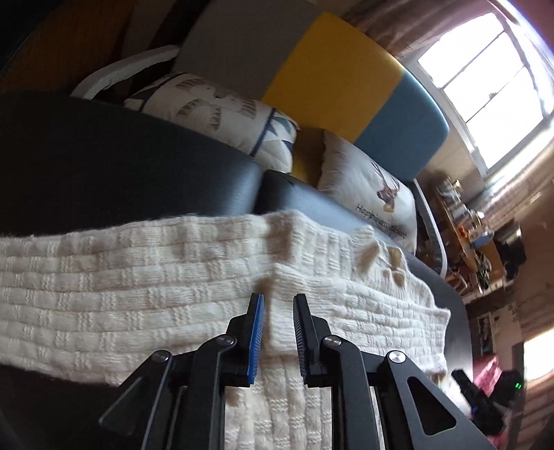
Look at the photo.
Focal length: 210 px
(1) Estimate how far the cream knit sweater at (156, 294) lies from pixel (351, 293) in the physical scene.
(a) 13.7cm
(b) 19.3cm
Solution: (b) 19.3cm
(2) Which is the closer of the two, the cream knit sweater at (156, 294) or pixel (134, 134)?
(a) the cream knit sweater at (156, 294)
(b) pixel (134, 134)
Solution: (a) the cream knit sweater at (156, 294)
(3) need distance pixel (379, 253) to pixel (397, 163)
(a) 284.1cm
(b) 73.3cm
(c) 144.3cm
Solution: (b) 73.3cm
(4) Distance of pixel (360, 169) from the lens?
(a) 120.2cm
(b) 63.9cm
Solution: (b) 63.9cm
